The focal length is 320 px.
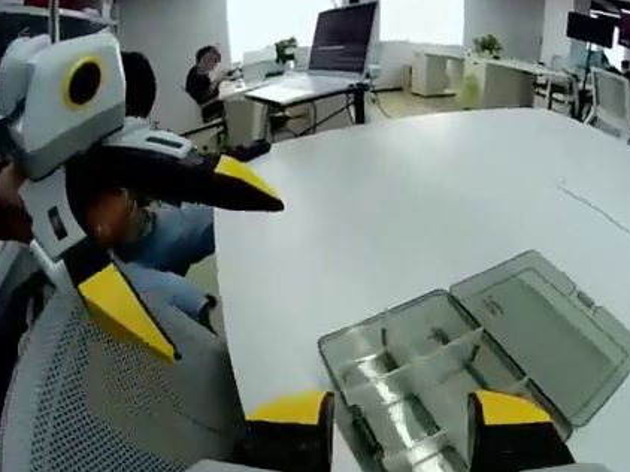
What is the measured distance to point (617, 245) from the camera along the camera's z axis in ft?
0.97

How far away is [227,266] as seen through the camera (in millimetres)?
402

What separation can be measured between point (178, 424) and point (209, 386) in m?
0.06

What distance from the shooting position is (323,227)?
436 mm

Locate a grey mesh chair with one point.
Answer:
(111, 427)

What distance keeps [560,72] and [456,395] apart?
448.3cm

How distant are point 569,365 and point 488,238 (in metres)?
0.22

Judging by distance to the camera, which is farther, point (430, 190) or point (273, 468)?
point (430, 190)

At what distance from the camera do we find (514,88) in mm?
3307

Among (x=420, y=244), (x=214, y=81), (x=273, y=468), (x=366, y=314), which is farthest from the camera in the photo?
(x=214, y=81)

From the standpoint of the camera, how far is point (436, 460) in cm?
17.1

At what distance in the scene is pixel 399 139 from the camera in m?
0.69

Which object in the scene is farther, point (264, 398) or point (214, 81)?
point (214, 81)

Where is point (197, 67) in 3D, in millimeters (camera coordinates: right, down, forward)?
(-1496, -1958, 3202)

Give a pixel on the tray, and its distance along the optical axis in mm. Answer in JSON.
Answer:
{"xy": [402, 390], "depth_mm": 217}

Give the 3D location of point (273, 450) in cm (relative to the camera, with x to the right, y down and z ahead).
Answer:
(-1.4, 5.6, 7.0)

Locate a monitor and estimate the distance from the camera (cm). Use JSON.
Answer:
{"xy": [341, 39], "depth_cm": 84.5}

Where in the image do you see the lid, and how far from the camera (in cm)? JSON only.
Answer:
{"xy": [551, 320], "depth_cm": 20.9}

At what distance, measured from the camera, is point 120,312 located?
0.11 m

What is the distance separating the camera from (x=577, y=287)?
217 mm

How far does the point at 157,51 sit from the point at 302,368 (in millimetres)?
4823
